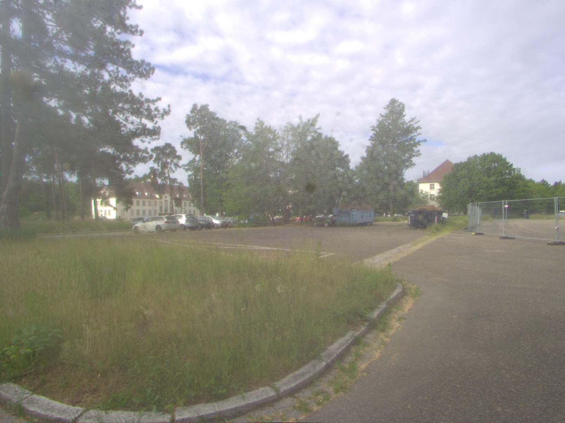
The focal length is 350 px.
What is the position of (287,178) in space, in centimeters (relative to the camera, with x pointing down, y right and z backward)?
(-289, 51, -3206)

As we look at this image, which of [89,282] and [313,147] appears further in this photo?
[313,147]

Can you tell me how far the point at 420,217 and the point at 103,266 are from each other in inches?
1095

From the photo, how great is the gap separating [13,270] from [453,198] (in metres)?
74.0

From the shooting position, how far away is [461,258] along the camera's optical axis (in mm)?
11235

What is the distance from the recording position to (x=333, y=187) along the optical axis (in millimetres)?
33899

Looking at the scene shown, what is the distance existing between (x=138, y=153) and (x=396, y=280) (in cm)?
1549

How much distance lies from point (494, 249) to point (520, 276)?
21.1ft

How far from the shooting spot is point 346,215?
3312 cm

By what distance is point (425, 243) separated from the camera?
17.8 m

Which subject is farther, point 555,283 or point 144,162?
point 144,162

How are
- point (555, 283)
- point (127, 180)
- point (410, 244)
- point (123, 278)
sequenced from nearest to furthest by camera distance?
1. point (123, 278)
2. point (555, 283)
3. point (410, 244)
4. point (127, 180)

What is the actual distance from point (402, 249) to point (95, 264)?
1227 centimetres

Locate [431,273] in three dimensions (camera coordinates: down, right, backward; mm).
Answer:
(1499, 3749, -8708)

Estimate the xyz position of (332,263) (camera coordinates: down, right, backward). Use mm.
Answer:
(1110, 1112, -7667)

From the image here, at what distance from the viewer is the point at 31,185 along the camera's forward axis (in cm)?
7870

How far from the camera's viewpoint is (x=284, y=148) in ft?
121

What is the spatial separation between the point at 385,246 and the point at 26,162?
18.1 metres

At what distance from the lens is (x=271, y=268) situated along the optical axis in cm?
651

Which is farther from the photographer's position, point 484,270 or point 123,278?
point 484,270

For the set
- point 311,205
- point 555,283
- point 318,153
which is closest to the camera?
point 555,283

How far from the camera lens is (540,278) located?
7903 millimetres

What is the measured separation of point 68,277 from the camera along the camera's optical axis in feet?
17.6
